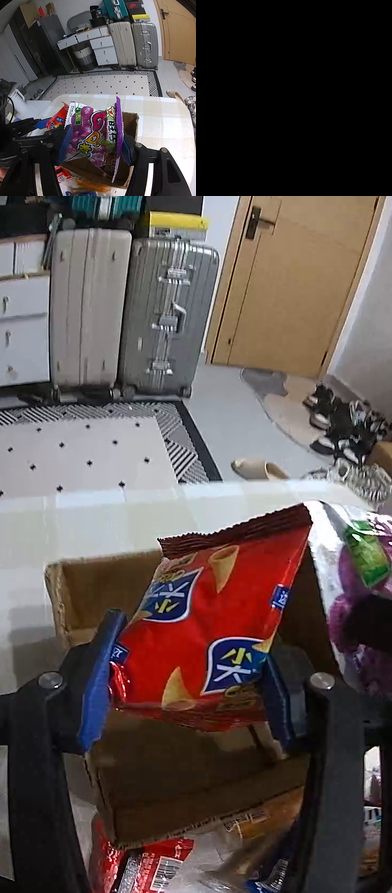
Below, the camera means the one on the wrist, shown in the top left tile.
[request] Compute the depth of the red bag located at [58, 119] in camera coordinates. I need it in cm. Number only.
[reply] 18.5
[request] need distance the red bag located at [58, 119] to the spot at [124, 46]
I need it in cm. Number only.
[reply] 141.6
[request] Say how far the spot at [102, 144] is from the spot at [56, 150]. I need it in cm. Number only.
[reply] 5.3
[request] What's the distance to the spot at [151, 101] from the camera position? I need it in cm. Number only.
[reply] 34.1
